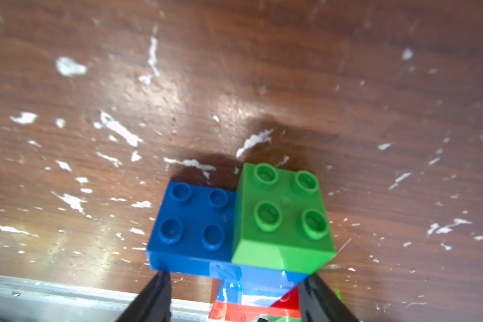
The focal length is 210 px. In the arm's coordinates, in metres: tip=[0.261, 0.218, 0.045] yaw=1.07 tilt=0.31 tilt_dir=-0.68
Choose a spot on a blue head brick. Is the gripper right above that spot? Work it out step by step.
Blue head brick: pixel (195, 221)
Going straight down, the gripper lands at: (230, 282)
Offset right in the picture ≈ -0.016 m
Offset up in the picture ≈ 0.027 m
Picture right, in the arm's axes = (cos(yaw), sin(yaw)) = (cos(1.07), sin(1.07)) = (0.480, 0.877)
Picture up, in the arm's axes = (-sin(yaw), cos(yaw)) = (-0.877, 0.480)
Move = offset right × picture right + offset up × picture up = -0.016 × (0.480, 0.877) + 0.027 × (-0.877, 0.480) = (-0.031, -0.001) m
Target = tip + move = (0.261, 0.218) + (-0.031, -0.001) = (0.230, 0.217) m
Distance to move = √((-0.031)² + (-0.001)²) = 0.031 m
Lined up (within 0.02 m)? 0.031 ≥ 0.02, so no
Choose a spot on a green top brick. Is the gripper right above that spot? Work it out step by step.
Green top brick: pixel (284, 207)
Going straight down, the gripper lands at: (230, 282)
Offset right in the picture ≈ 0.019 m
Offset up in the picture ≈ 0.039 m
Picture right, in the arm's axes = (cos(yaw), sin(yaw)) = (cos(1.07), sin(1.07)) = (0.480, 0.877)
Picture up, in the arm's axes = (-sin(yaw), cos(yaw)) = (-0.877, 0.480)
Move = offset right × picture right + offset up × picture up = 0.019 × (0.480, 0.877) + 0.039 × (-0.877, 0.480) = (-0.025, 0.035) m
Target = tip + move = (0.261, 0.218) + (-0.025, 0.035) = (0.236, 0.253) m
Distance to move = √((-0.025)² + 0.035²) = 0.043 m
Lined up (within 0.02 m)? 0.043 ≥ 0.02, so no
